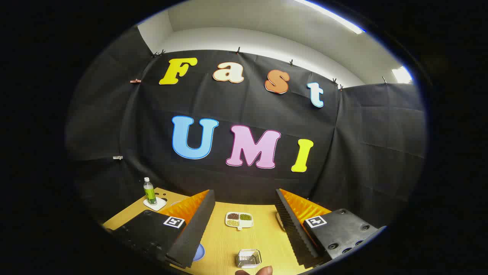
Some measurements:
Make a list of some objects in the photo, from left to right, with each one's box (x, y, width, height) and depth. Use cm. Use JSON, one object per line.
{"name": "white coaster", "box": [143, 197, 23, 14], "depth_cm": 56.7}
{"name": "green plastic bottle", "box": [143, 177, 14, 28], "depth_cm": 50.6}
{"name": "yellow letter", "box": [159, 58, 38, 27], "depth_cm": 72.1}
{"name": "blue letter U", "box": [172, 116, 46, 43], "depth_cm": 77.1}
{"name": "yellow letter", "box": [213, 62, 31, 21], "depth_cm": 79.1}
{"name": "white divided tray", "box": [225, 212, 29, 19], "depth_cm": 54.6}
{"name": "pink letter M", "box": [226, 125, 55, 44], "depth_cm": 83.1}
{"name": "yellow letter", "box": [291, 139, 22, 33], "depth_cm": 90.2}

